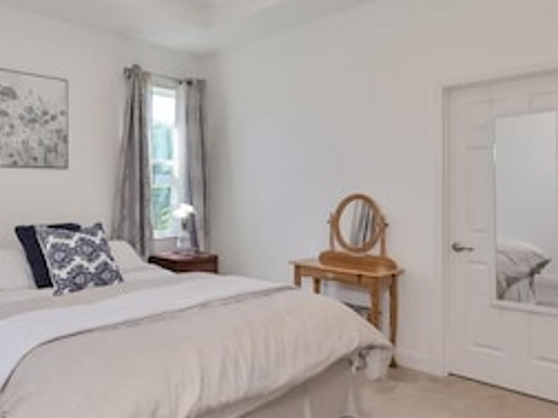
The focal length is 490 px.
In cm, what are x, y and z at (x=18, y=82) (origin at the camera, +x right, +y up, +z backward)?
(-197, 98, -330)

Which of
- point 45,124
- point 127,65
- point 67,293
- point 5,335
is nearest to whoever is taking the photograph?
point 5,335

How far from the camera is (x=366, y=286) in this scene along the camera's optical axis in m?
4.07

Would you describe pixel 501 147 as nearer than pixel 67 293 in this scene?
No

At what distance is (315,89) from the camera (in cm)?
444

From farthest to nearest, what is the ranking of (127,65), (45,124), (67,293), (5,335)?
(127,65) → (45,124) → (67,293) → (5,335)

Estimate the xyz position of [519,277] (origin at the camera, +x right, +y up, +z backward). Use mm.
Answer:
(1361, -410, -3840)

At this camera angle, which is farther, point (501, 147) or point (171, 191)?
point (171, 191)

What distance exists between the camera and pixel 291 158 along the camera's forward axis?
4608 millimetres

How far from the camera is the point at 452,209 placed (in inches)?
159

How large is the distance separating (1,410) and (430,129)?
336 centimetres

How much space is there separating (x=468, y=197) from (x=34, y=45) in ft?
10.9

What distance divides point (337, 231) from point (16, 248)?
254cm

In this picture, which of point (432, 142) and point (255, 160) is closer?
point (432, 142)

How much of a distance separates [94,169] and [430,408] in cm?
285

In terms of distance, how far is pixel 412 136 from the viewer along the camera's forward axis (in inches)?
160

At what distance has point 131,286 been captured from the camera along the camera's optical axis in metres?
2.86

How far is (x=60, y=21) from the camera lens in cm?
360

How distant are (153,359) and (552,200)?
2.81m

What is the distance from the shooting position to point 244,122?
4.87 metres

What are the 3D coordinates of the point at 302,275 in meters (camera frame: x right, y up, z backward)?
(0.09, -0.52, -4.26)

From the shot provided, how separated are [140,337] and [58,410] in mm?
484

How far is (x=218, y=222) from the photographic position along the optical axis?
16.7 feet
